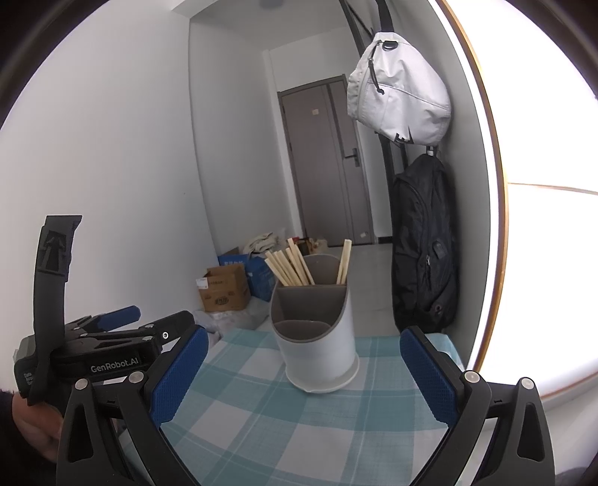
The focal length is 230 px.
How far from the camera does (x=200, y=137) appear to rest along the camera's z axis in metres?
1.298

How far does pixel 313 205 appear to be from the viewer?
2622mm

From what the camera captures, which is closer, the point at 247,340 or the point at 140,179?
the point at 247,340

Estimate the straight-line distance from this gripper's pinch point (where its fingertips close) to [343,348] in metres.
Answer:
0.172

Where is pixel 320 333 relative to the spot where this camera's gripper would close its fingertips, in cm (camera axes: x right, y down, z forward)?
(1.6, 5.2, 14.0)

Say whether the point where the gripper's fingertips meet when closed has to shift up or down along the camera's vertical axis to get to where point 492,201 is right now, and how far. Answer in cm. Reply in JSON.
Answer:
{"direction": "up", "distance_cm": 12.3}

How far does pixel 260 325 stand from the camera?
1267 millimetres

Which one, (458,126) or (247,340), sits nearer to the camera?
(458,126)

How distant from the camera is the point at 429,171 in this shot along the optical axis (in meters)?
0.426

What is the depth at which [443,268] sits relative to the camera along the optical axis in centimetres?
43.7

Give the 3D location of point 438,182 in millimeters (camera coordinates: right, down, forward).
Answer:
(284, -167, 416)

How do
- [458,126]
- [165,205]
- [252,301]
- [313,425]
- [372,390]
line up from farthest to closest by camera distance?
1. [252,301]
2. [165,205]
3. [458,126]
4. [372,390]
5. [313,425]

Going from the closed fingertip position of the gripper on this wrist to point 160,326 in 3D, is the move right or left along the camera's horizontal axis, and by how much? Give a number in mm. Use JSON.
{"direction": "left", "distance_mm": 105}

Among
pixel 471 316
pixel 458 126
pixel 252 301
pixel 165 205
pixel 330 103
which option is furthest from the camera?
pixel 330 103

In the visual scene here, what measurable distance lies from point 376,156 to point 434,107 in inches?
82.43

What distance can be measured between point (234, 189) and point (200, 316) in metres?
1.007

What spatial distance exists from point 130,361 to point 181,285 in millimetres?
1206

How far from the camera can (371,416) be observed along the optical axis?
23.0 cm

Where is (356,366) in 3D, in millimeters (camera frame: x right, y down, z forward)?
(74, 156, 307)

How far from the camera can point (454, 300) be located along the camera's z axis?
45.4 centimetres

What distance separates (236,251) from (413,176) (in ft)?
4.647

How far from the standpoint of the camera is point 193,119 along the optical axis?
121.8 cm

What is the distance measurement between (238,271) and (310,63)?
2506 millimetres

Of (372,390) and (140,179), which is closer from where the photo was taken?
(372,390)

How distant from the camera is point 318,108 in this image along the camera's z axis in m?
2.183

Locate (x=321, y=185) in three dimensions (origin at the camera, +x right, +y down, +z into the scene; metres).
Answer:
(0.179, -0.842, 2.505)

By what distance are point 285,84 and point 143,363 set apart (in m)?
2.988
